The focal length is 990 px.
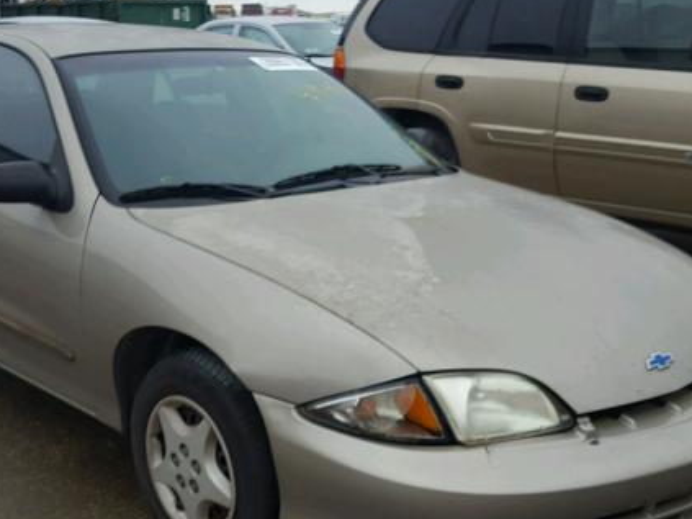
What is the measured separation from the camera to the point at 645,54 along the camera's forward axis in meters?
5.45

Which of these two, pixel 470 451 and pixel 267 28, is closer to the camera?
pixel 470 451

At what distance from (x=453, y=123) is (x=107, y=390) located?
3.61m

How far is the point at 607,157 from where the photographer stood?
5520 millimetres

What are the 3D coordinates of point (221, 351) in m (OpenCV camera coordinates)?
(-0.32, 0.24, 2.52)

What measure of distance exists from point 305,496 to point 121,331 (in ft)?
2.68

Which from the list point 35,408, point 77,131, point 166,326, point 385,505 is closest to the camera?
point 385,505

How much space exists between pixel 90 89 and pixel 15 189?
510mm

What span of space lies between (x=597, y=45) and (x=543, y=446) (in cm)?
382

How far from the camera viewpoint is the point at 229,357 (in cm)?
250

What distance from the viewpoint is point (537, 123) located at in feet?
18.9

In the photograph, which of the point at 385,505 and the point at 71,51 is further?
the point at 71,51

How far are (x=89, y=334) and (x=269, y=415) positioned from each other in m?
0.85

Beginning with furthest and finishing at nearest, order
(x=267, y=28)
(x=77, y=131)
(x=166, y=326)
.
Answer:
1. (x=267, y=28)
2. (x=77, y=131)
3. (x=166, y=326)

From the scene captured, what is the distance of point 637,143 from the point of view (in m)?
5.38

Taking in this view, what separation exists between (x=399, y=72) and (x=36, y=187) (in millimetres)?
3698

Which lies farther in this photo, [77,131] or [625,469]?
[77,131]

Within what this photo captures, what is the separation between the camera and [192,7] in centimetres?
1869

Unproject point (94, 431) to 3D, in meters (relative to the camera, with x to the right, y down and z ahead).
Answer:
(-0.97, 0.66, 3.73)

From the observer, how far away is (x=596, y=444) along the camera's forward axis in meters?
2.33

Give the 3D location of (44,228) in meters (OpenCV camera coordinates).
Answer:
(-0.97, -0.10, 3.14)

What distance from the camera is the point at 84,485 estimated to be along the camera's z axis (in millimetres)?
3304

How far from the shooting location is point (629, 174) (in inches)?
215
